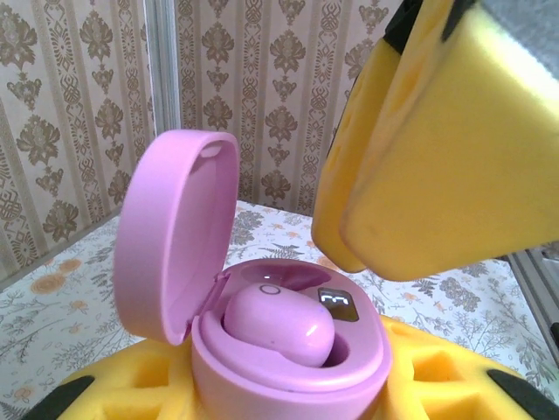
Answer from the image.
**Question:** Estimate, in the real 3D scene, the distance from the pink charging case near column 293, row 372 to the small display near column 340, row 304. Measure in mm. Answer in a sentence.
**Answer:** The pink charging case near column 293, row 372 and the small display near column 340, row 304 are 28 mm apart.

**Question:** Depth ordering question: the pink charging case near column 293, row 372 in front of the small display near column 340, row 304 relative to the camera? Yes or no?
**Answer:** Yes.

**Question:** Between point column 24, row 122 and point column 86, row 170, which is nearer the lens? Answer in a sentence.
**Answer:** For point column 86, row 170 versus point column 24, row 122, closer to the camera is point column 24, row 122.

**Question:** Identify the one closer to the camera: point column 527, row 311 or point column 348, row 217. Answer in a sentence.
**Answer:** Of the two, point column 527, row 311 and point column 348, row 217, the one nearest the camera is point column 348, row 217.

**Question:** Checking: how far is point column 322, row 156 from my camera right now, in mm? Answer in a sentence.
**Answer:** The depth of point column 322, row 156 is 690 mm.

